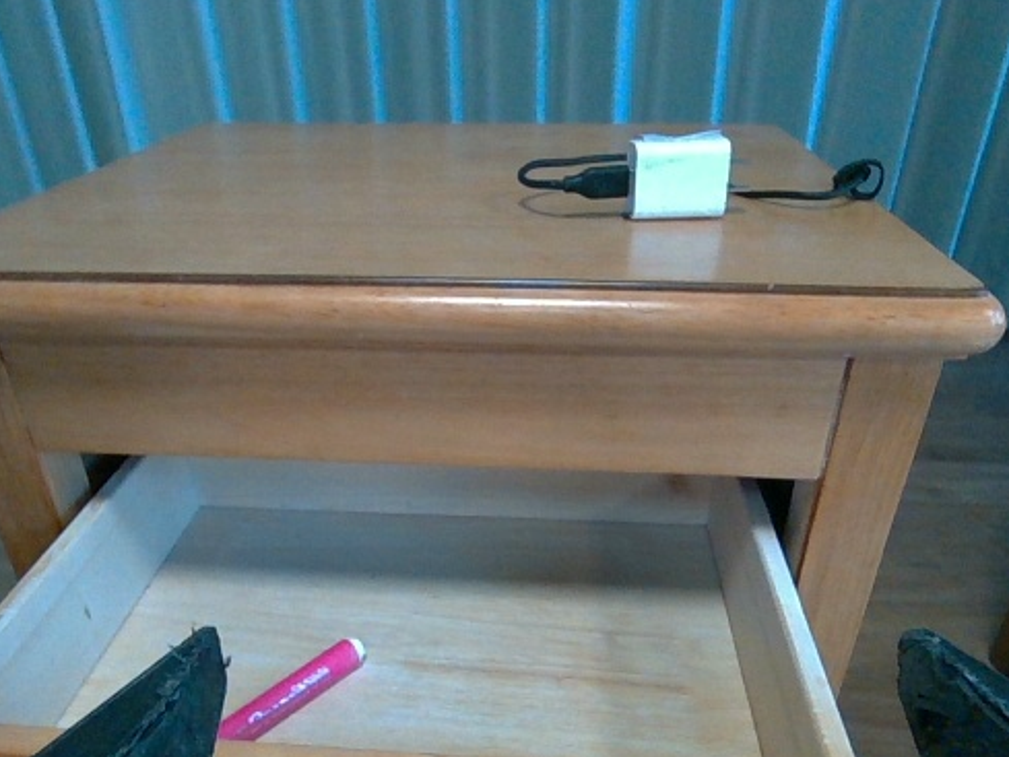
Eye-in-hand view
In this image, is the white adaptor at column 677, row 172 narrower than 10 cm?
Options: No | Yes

Yes

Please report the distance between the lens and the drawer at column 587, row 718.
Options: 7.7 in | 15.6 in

15.6 in

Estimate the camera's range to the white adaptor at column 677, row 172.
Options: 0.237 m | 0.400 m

0.400 m

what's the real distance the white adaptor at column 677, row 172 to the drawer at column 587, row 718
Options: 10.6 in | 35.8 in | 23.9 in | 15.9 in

10.6 in

